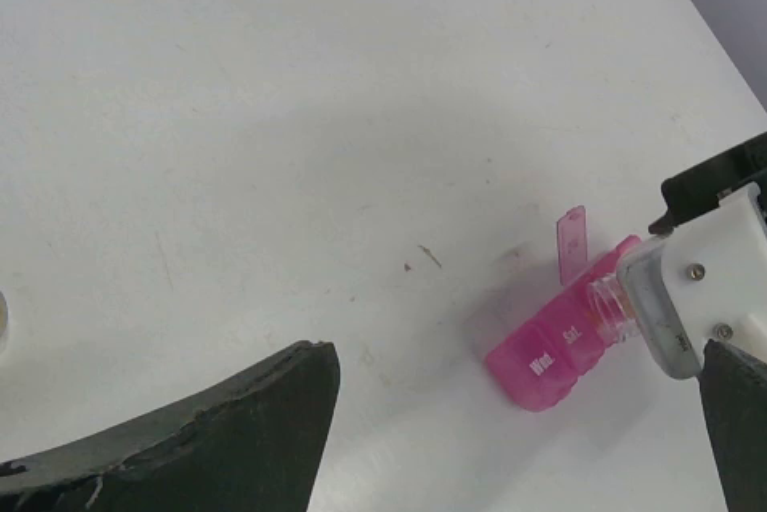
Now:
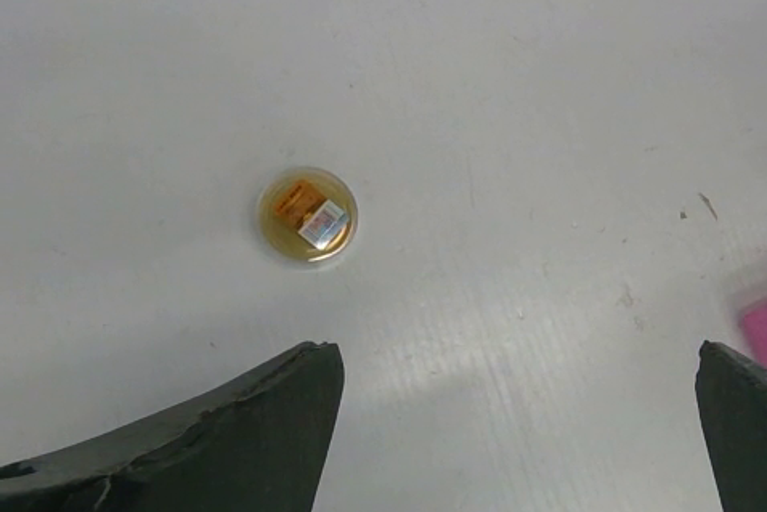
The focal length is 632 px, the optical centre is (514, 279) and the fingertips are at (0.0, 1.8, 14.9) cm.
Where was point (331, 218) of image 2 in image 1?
out of view
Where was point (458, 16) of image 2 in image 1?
[122, 90]
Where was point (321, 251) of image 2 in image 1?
out of view
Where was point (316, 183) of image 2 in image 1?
out of view
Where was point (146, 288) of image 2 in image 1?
out of view
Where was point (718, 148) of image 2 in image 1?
[427, 203]
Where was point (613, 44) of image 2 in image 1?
[304, 113]
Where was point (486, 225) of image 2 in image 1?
[190, 303]
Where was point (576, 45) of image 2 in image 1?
[265, 116]
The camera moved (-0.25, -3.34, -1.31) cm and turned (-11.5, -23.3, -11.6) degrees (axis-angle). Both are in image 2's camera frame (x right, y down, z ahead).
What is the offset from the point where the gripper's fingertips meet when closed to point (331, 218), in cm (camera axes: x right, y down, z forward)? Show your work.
Same point in image 1: out of view, so can't triangulate
Depth ≈ 24.9 cm
Right of the camera = (x − centre x) × depth / focal length = (331 − 514) × 24.9 / 632 = -7.2 cm
Down from the camera = (y − centre y) × depth / focal length = (218 − 279) × 24.9 / 632 = -2.4 cm
Offset = (right, down, depth) − fingertips = (-7.2, -2.4, 24.9) − (0.0, 1.8, 14.9) = (-7.2, -4.2, 10.0) cm
Would the fingertips close on that exact spot? no
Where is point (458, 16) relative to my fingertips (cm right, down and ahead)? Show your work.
Same point in image 1: (122, 90)
Lens distortion: small
With the camera's turn undone = (122, 90) rotated by (11.5, 23.3, 11.6) degrees = (454, -70)
Parallax in y = -70 − 16 = -86 px
Pixels from centre = -70 − 279 = -349 px
Depth = (focal length × move down − pixels from centre × move ahead) / parallax = (632 × (-3.34) − (-349) × (-1.31)) / (-86) = (-2110.88 − 457.19) / (-86) = -2568.07 / (-86) = 29.9 cm
Right of the camera = (x − centre x) × depth / focal length = (458 − 514) × 29.9 / 632 = -2.6 cm
Down from the camera = (y − centre y) × depth / focal length = (16 − 279) × 29.9 / 632 = -12.4 cm
Offset = (right, down, depth) − fingertips = (-2.6, -12.4, 29.9) − (0.0, 1.8, 14.9) = (-2.6, -14.2, 15.0) cm
Would the fingertips close on that exact spot? no
